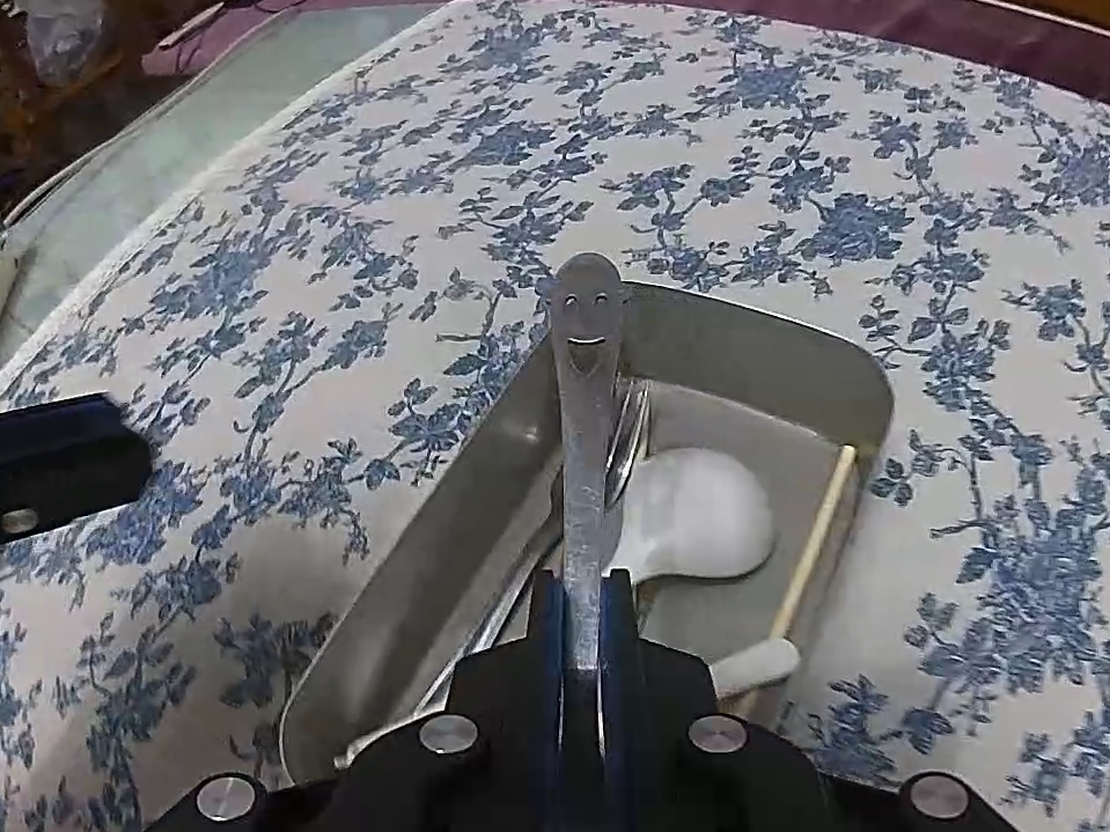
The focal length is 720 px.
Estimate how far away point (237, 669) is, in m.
0.245
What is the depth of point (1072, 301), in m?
0.297
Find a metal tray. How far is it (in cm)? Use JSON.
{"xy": [766, 388], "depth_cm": 26.7}
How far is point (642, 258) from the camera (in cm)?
35.4
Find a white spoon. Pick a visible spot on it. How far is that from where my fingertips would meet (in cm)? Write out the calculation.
Where the fingertips would meet: at (584, 616), depth ~ 12.9 cm
White spoon: at (696, 514), depth ~ 23.7 cm
Ahead = object depth - fingertip depth = 23.7 - 12.9 = 10.8 cm
Right of the fingertips ~ 3.8 cm
Down from the fingertips ~ -0.5 cm
Straight-line distance = sqrt(ahead**2 + right**2 + down**2) = sqrt(10.8**2 + 3.8**2 + (-0.5)**2) = 11.5 cm
